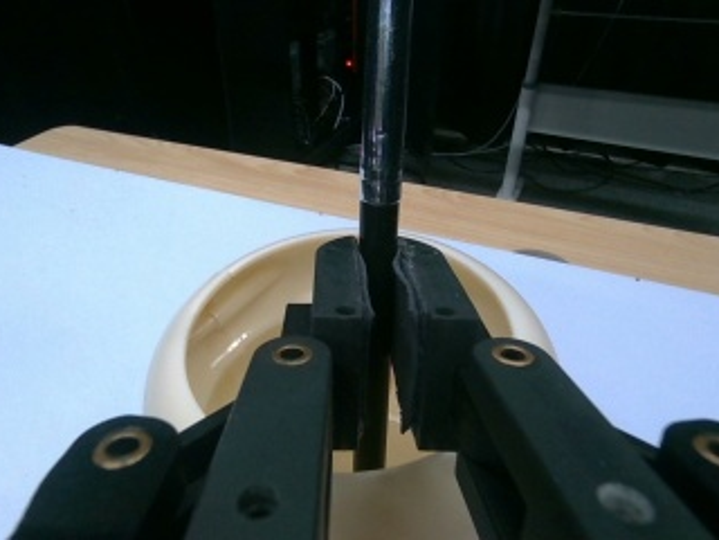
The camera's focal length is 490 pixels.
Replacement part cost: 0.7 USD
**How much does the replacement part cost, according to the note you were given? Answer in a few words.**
0.7 USD

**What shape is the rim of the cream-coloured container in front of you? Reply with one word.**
Round

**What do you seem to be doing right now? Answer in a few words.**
Holding a rod in a bowl, perhaps stirring

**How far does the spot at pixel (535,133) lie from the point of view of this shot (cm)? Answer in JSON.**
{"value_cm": 166.6}

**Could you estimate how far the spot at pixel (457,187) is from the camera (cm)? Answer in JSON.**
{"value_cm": 172.5}

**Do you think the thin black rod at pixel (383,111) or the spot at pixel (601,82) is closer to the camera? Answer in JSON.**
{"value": "thin black rod at pixel (383,111)"}

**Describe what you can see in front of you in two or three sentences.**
My black gripper is closed around an upright dark rod with a shiny upper part, and its lower end is in a cream-coloured container. The container sits on a pale, bluish-white surface with a wooden edge behind it. The background is dark, with some cables, a small red light and a grey metal frame.

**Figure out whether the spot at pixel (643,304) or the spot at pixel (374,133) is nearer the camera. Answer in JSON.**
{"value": "spot at pixel (374,133)"}

